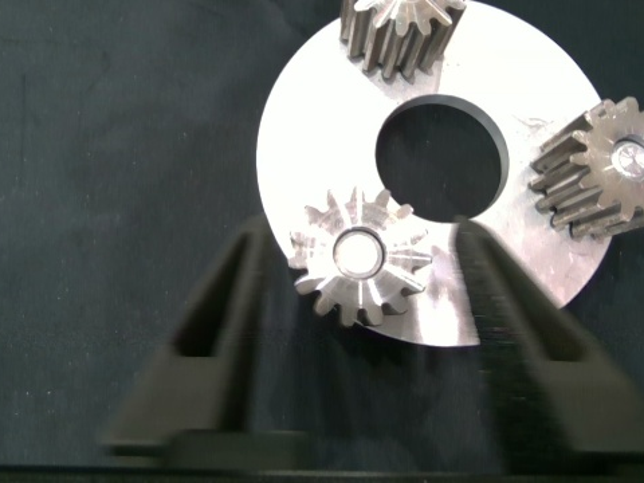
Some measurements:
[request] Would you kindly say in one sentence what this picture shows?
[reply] The picture shows a gripper's dark fingers near a silvery gear on a round plate that holds two other gears.
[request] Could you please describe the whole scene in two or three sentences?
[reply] A shiny, round plate with a hole in its middle lies on a dark surface, with three toothed gears placed around it. Two of the gears are partly cut off by the edges of the photo. Two blurry, dark gripper fingers reach in from the bottom, on either side of the nearest gear.
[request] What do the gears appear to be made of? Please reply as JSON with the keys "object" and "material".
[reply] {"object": "gears", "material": "metal"}
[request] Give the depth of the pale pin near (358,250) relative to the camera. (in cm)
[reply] Approx. 12.0 cm.
